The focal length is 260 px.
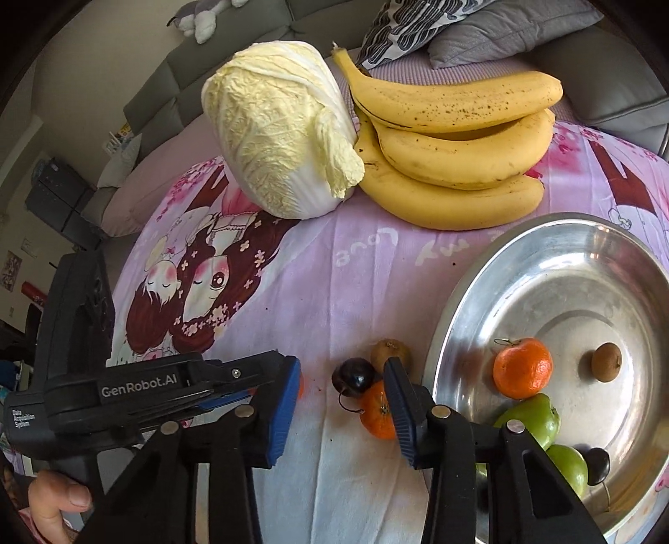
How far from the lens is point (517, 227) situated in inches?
5.25

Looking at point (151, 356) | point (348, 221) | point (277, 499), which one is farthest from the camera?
point (151, 356)

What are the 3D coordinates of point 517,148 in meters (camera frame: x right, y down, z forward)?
(0.128, -0.105, 0.129)

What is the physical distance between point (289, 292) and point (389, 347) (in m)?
0.104

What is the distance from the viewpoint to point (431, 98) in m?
0.125

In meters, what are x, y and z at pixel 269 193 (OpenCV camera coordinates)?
(-0.058, -0.085, 0.197)

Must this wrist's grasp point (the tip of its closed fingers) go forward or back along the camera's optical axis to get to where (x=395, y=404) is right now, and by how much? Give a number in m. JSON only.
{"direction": "back", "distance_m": 0.037}

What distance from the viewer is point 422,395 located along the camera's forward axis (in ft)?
0.284

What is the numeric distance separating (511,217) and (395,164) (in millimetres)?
103

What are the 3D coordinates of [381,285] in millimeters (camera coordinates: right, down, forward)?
(32, -7, 191)

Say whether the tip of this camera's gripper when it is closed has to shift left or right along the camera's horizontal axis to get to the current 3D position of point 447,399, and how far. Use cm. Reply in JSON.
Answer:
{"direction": "right", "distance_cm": 6.1}

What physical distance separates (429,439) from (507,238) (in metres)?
0.130

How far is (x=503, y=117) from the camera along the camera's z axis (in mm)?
123

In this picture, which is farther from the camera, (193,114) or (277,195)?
(193,114)

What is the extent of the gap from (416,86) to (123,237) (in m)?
1.613

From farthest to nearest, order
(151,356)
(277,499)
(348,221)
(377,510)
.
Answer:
(151,356) > (348,221) > (277,499) > (377,510)

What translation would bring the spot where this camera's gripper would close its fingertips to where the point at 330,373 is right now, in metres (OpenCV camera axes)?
(-0.007, 0.020, 0.050)

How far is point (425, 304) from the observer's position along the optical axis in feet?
0.570

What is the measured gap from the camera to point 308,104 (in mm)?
128

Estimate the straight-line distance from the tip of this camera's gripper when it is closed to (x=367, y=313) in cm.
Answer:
6.5

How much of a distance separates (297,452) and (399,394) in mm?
120

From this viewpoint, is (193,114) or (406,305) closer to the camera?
(406,305)

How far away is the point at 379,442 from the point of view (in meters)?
0.147

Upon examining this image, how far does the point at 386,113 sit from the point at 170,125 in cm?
151.7

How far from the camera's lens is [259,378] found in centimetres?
14.0

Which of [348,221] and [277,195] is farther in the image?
[348,221]

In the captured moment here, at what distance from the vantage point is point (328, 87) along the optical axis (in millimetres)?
129
